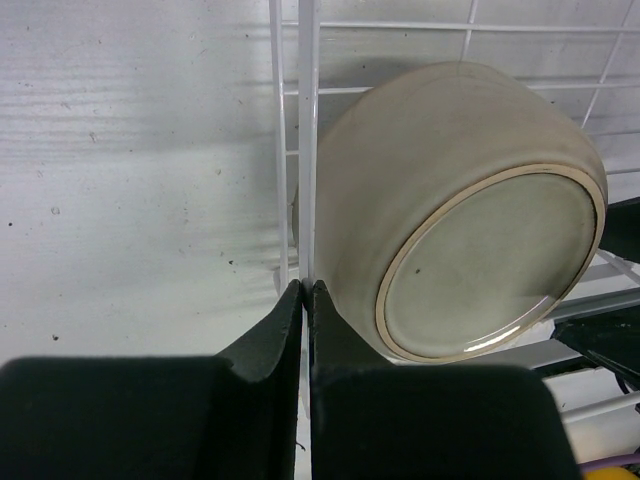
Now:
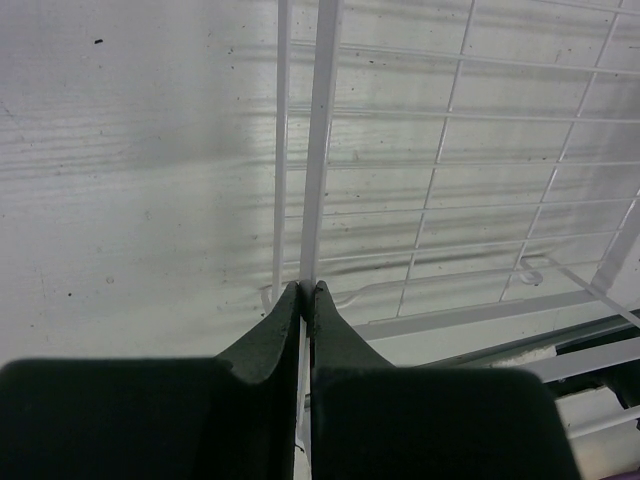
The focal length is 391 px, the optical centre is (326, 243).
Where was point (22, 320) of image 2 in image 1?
out of view
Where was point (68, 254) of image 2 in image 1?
[2, 176]
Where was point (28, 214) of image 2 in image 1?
out of view
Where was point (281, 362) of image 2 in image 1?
on the gripper
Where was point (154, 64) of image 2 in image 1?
out of view
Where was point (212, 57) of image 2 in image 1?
out of view
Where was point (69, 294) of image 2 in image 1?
[8, 223]
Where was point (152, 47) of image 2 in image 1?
out of view
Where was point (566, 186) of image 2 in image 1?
hidden
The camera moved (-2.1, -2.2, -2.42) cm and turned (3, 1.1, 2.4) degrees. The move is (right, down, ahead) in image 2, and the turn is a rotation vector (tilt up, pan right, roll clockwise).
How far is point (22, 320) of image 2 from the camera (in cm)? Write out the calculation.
Same point in image 1: out of view, so can't triangulate
Estimated depth ≈ 21.7 cm
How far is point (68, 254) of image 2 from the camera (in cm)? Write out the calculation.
Same point in image 1: (2, 176)
Lens distortion: small
With the camera's turn undone = (2, 176) rotated by (-3, -1.1, -2.4) degrees = (-11, 210)
Disparity in x = -11 - 68 = -79 px
Pixels from centre = -11 - 326 = -337 px
Depth = (focal length · move right - pixels from centre · move ahead) / disparity = (391 · (-2.1) - (-337) · (-2.42)) / (-79) = (-821.1 - 815.54) / (-79) = -1636.64 / (-79) = 20.7 cm
